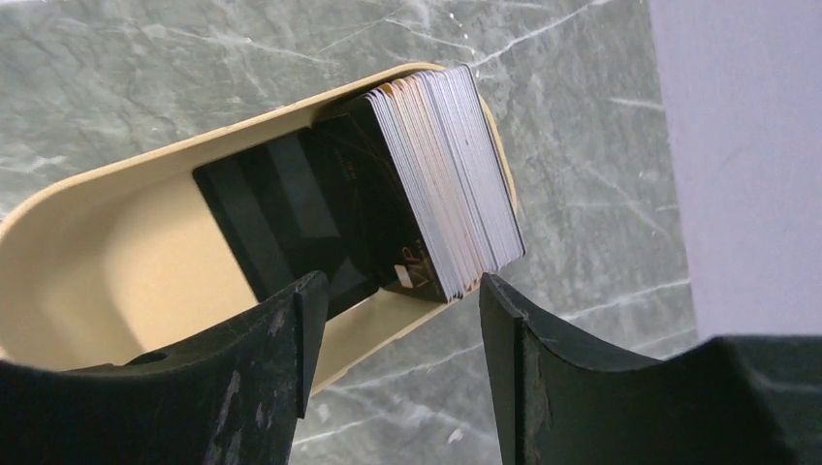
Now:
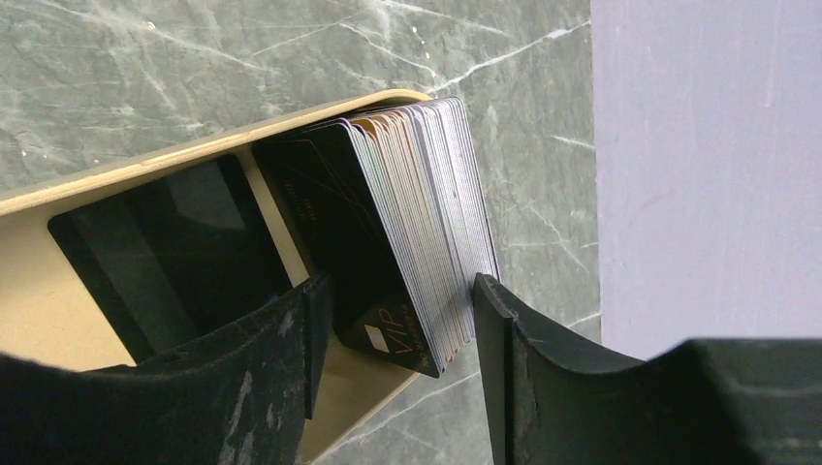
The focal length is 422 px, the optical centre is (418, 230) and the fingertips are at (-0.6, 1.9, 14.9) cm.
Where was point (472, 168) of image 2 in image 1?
[481, 119]
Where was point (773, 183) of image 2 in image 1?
out of view
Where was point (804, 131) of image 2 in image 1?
out of view
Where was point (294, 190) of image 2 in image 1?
[341, 156]
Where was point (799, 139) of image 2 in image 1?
out of view
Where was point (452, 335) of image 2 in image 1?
[468, 264]
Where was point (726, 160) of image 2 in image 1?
[813, 100]
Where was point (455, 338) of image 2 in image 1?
[471, 267]
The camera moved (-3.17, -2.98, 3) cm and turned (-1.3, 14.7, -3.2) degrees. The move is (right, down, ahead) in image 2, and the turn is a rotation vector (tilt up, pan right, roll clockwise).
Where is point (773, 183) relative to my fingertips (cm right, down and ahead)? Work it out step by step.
In image 1: out of view, so can't triangulate
Estimated depth: about 26.5 cm
Right of the camera: about 22.6 cm
Down from the camera: about -3.0 cm
From the fingertips = (right, down, depth) - fingertips = (22.6, -3.0, 26.5) - (-0.6, 1.9, 14.9) = (23.2, -4.9, 11.6) cm
Between the fingers? no
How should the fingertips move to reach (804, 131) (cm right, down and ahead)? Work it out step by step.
In image 1: out of view, so can't triangulate
Estimated depth: about 24.6 cm
Right of the camera: about 22.8 cm
Down from the camera: about -5.9 cm
From the fingertips = (right, down, depth) - fingertips = (22.8, -5.9, 24.6) - (-0.6, 1.9, 14.9) = (23.4, -7.8, 9.7) cm
Between the fingers? no
